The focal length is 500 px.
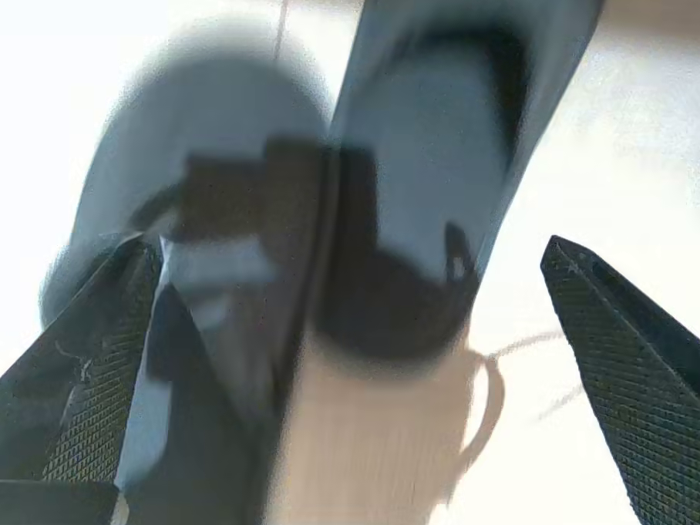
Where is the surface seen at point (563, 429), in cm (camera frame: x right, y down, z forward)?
(10.4, 8.2, 24.9)

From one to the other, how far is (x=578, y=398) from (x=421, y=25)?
0.653ft

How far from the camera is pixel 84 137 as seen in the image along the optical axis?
0.221 m

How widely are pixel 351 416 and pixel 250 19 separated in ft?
0.640

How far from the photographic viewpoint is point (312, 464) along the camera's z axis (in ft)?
0.757

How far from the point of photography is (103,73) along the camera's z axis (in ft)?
0.731

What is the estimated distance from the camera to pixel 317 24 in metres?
0.237

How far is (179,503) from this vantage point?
209 millimetres

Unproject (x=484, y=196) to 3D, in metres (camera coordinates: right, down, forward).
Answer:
(0.065, -0.032, 0.246)

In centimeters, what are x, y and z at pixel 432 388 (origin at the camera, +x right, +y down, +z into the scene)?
(3.9, 6.0, 24.0)

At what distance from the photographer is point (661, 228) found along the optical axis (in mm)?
260

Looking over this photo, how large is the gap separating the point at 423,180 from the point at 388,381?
98 mm

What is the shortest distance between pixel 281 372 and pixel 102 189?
0.118 m

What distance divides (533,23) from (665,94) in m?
0.078

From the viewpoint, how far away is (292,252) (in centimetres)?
22.0

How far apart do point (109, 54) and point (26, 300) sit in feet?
0.396

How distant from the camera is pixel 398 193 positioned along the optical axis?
240mm

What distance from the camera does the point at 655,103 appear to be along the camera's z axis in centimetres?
26.1
